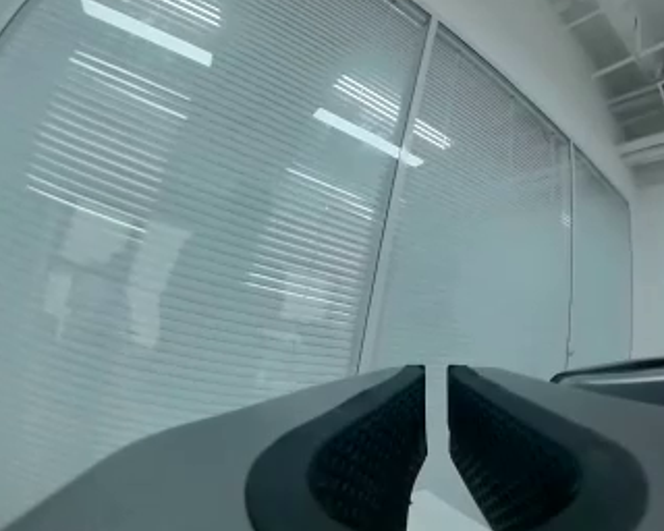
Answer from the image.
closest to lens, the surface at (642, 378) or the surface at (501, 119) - the surface at (642, 378)
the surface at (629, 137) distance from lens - 171 cm
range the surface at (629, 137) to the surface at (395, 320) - 271 cm
